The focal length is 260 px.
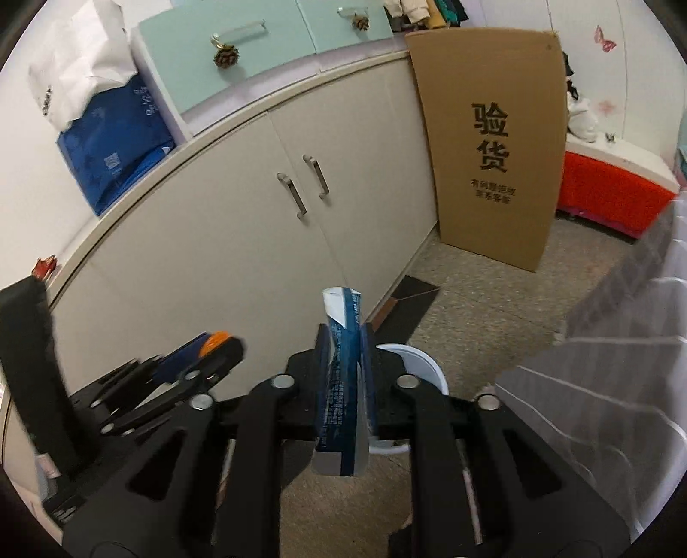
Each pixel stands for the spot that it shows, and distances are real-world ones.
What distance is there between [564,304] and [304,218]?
2.975 ft

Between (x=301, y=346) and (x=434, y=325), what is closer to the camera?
(x=301, y=346)

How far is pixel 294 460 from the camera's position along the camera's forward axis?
64.4 cm

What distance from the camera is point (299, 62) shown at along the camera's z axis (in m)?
0.485

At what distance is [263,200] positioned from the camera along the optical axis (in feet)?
1.469

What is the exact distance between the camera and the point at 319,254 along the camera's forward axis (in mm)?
601

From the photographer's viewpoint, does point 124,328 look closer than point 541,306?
Yes

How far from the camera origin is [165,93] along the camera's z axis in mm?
319

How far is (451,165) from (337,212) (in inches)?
18.16

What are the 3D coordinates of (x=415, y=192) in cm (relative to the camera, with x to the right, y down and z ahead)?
(23.5, -24.1, 84.4)

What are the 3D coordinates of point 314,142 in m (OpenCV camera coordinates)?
(-0.061, -0.243, 0.487)

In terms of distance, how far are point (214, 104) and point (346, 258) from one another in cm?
48.2

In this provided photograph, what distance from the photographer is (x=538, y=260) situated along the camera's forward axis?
78.1 cm

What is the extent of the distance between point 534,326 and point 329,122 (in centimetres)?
85.1

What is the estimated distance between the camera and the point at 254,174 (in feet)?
1.371

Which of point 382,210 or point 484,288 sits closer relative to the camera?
point 382,210

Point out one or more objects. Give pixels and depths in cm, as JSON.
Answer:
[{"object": "cabinet", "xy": [241, 241], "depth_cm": 44.0}, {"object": "white bin", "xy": [423, 367], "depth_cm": 55.2}, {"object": "blue wrapper", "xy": [341, 386], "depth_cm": 9.9}]

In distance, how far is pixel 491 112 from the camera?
0.556 m
